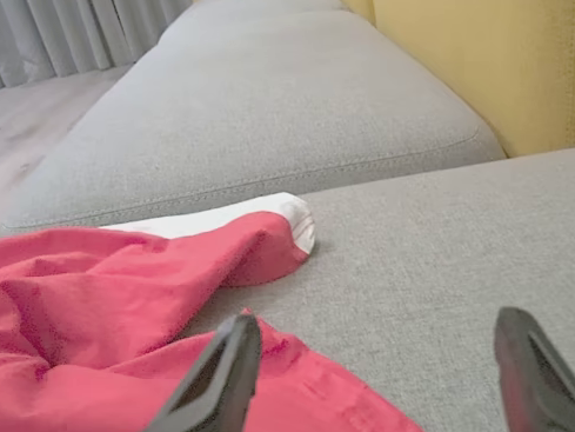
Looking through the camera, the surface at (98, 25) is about three hundred sixty-eight centimetres away.
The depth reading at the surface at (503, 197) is thirty-six centimetres.
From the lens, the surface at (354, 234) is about thirty-four centimetres away.
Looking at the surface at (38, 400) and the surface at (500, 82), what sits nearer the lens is the surface at (38, 400).
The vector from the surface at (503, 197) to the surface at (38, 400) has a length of twenty-eight centimetres.
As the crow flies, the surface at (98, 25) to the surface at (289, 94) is three hundred twenty-seven centimetres.
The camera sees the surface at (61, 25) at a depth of three hundred sixty-seven centimetres.
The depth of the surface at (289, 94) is seventy-five centimetres.
